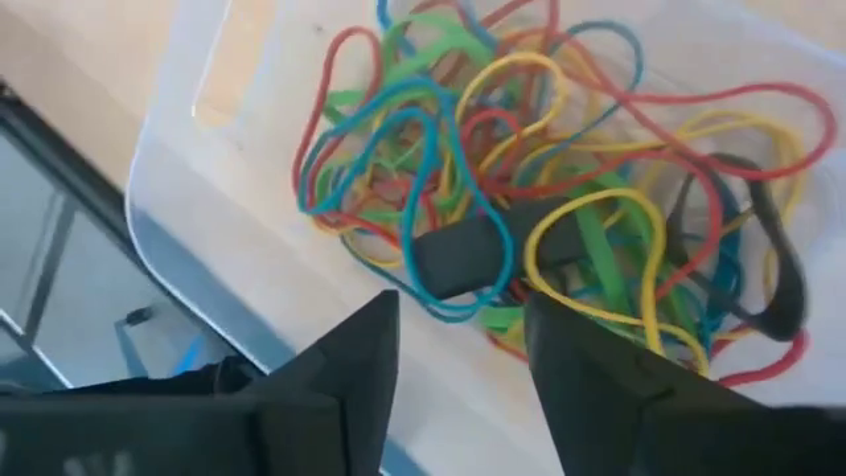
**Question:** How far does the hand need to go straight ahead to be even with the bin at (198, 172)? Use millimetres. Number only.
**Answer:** 125

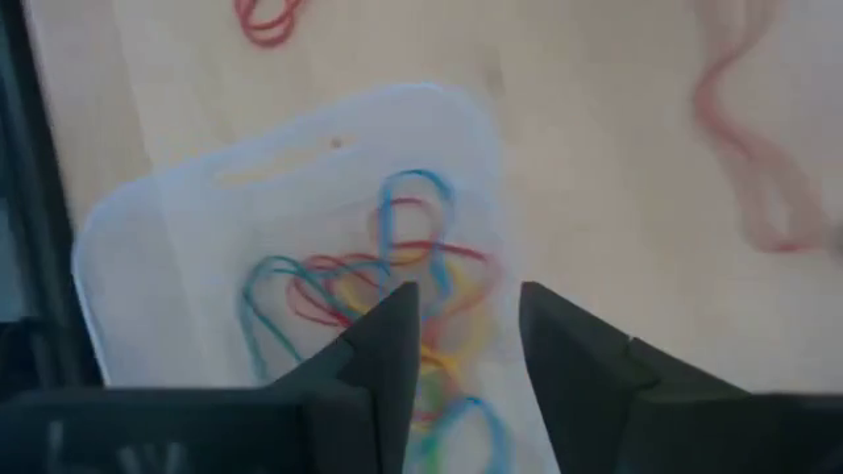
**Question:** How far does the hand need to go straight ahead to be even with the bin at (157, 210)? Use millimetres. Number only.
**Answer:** 110

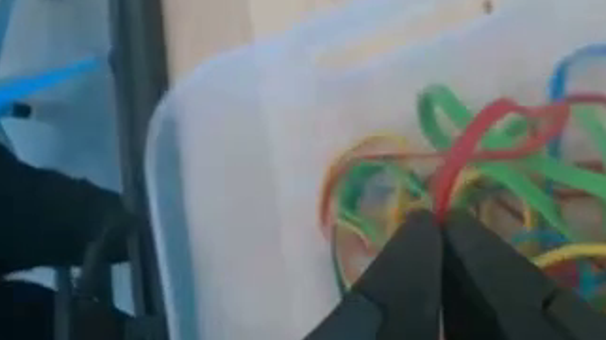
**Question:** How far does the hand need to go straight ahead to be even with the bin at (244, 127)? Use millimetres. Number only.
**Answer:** 138

